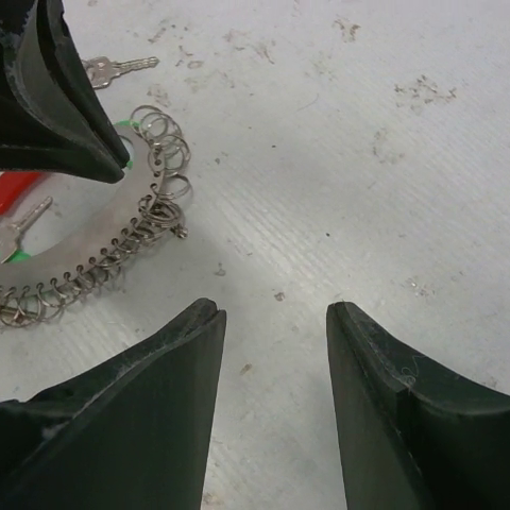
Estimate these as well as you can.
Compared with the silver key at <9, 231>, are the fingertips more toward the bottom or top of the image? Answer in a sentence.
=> The fingertips are nearer the bottom of the image than the silver key at <9, 231>.
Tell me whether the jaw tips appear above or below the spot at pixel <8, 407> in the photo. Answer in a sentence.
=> The jaw tips appear above the spot at pixel <8, 407> in the photo.
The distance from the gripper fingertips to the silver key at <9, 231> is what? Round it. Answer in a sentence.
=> From the end effector fingertips to the silver key at <9, 231> it is 0.21 m.
